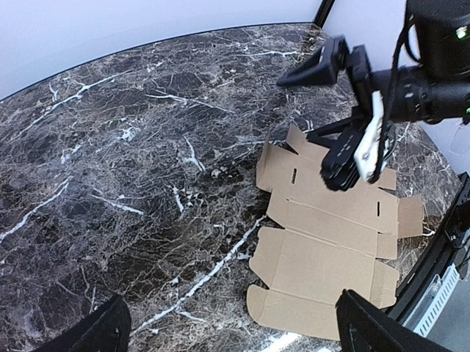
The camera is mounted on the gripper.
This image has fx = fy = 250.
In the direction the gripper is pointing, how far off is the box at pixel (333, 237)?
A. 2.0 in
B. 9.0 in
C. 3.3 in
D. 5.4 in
B
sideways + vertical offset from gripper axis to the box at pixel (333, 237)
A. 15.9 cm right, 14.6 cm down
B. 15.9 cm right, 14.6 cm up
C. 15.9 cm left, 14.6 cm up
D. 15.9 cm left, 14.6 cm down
A
